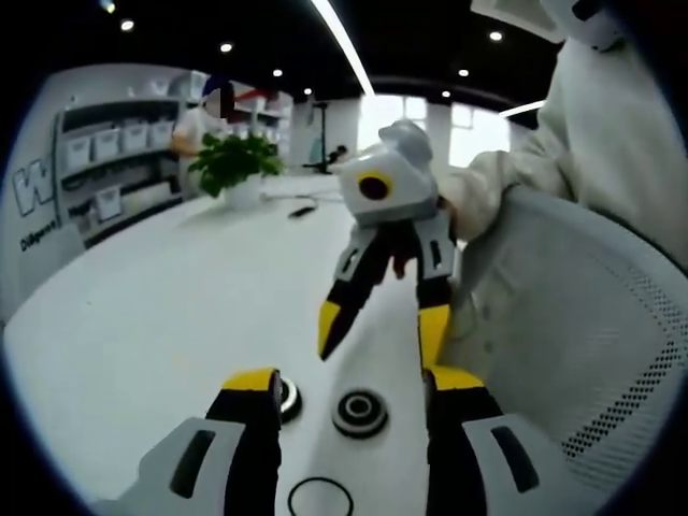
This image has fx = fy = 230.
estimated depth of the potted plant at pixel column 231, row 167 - 645 mm.
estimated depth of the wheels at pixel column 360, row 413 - 144 mm.
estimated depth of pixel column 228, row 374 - 182 mm.
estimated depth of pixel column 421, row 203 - 173 mm.
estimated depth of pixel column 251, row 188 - 740 mm.
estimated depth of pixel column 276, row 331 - 244 mm.
